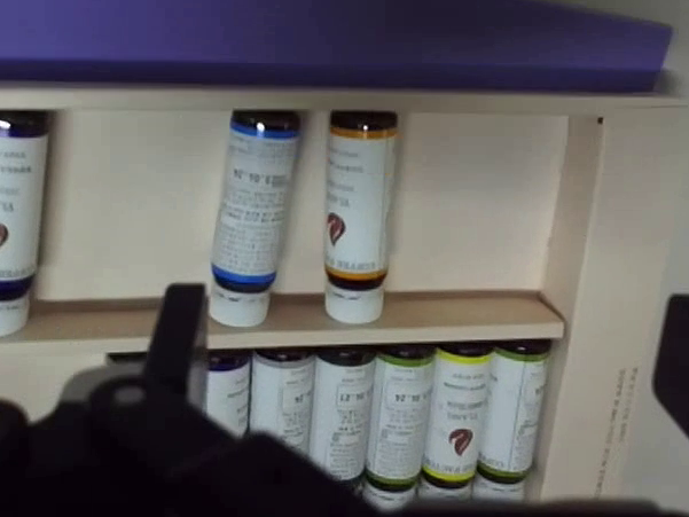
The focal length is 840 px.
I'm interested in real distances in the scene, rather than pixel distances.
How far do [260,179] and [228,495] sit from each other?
201mm

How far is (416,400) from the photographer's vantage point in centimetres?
33.5

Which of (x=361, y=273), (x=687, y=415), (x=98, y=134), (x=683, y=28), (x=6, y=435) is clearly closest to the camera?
(x=6, y=435)

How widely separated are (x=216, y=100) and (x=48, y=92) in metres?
0.052

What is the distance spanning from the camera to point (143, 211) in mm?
300

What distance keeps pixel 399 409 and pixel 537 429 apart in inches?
2.49

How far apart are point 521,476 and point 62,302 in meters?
0.200

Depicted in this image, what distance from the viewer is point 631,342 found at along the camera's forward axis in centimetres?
34.2

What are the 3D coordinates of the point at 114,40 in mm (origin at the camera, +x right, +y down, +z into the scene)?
(-78, -74, 277)

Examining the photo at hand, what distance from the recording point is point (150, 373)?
0.123 meters

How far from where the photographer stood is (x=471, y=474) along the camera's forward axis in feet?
1.167

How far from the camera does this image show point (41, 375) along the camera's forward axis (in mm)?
311

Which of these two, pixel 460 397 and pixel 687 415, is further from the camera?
pixel 460 397

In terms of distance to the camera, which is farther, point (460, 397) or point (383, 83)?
point (460, 397)

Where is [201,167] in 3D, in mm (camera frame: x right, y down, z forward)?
(-52, -33, 299)

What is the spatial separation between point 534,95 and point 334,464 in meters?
0.160

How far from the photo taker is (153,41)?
0.281 meters

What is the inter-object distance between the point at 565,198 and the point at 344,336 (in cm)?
10.1

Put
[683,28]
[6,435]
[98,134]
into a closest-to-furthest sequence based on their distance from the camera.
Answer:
[6,435]
[98,134]
[683,28]

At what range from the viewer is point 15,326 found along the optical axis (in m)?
0.287

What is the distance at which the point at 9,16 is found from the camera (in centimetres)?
26.6

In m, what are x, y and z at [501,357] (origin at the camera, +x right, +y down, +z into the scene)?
(0.061, 0.039, 0.339)

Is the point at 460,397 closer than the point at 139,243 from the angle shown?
No
